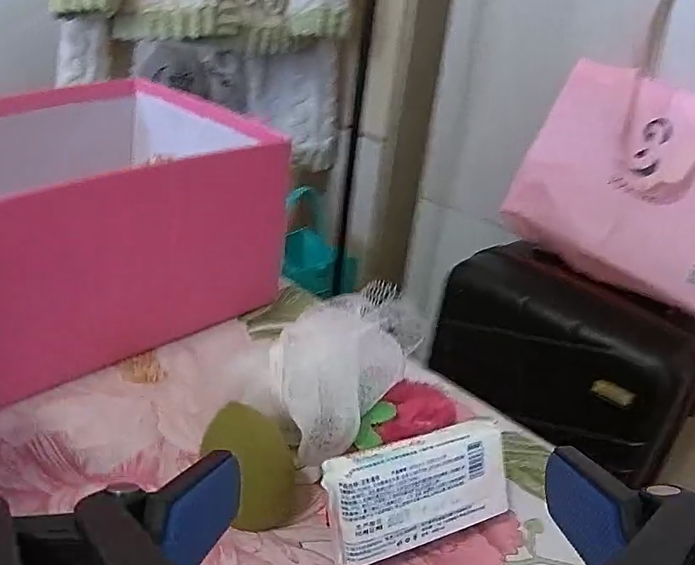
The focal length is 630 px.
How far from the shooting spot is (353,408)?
0.852ft

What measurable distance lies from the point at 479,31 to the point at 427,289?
47.6cm

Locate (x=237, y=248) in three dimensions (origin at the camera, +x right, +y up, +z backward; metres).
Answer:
(-0.065, 0.020, -0.372)

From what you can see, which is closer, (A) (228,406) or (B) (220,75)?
(A) (228,406)

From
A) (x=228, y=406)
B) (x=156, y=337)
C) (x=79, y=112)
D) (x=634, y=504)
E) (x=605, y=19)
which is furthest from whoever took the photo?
(x=605, y=19)

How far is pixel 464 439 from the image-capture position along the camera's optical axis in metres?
0.253

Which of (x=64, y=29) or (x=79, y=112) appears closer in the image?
(x=79, y=112)

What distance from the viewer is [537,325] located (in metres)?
0.765

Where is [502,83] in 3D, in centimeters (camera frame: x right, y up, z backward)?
(24.0, 31.6, -94.6)

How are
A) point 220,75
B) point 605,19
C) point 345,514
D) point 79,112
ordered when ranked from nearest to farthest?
point 345,514 → point 79,112 → point 605,19 → point 220,75

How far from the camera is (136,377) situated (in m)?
0.329

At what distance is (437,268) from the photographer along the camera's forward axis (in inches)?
44.73

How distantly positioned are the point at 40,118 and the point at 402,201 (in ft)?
3.234

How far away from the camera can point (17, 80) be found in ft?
4.662

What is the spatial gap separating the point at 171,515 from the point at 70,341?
235mm

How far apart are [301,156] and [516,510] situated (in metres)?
1.144

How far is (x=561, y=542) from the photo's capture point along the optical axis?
10.19 inches

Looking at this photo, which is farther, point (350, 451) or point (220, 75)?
point (220, 75)

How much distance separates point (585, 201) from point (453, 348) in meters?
0.269

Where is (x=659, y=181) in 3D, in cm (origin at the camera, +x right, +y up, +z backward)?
(38.4, 13.0, -71.1)

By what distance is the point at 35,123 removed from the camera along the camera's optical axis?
43.3cm

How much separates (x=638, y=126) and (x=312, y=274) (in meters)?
0.615

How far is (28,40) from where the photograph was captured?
4.563ft
